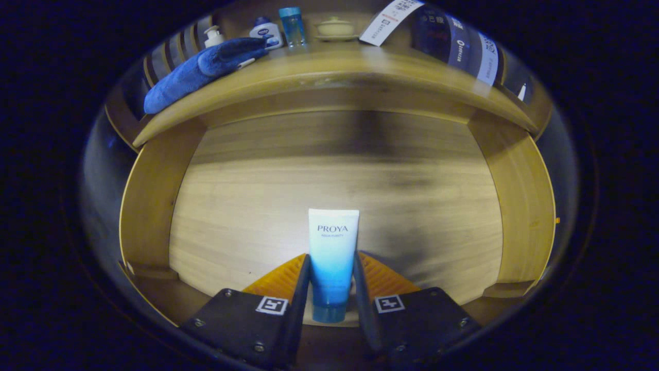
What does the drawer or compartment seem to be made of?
It seems to be made of wood or a wood-look board.
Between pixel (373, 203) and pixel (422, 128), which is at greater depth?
pixel (422, 128)
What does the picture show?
A gripper with black and orange fingers is at a white-to-blue tube in an open wooden drawer or compartment, with a folded cloth and toiletries beyond it.
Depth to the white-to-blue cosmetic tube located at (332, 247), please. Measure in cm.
~12.9 centimeters
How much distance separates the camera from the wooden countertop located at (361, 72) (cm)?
~8.2 centimeters
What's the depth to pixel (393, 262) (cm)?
~14.5 centimeters
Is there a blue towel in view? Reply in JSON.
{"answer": "yes"}
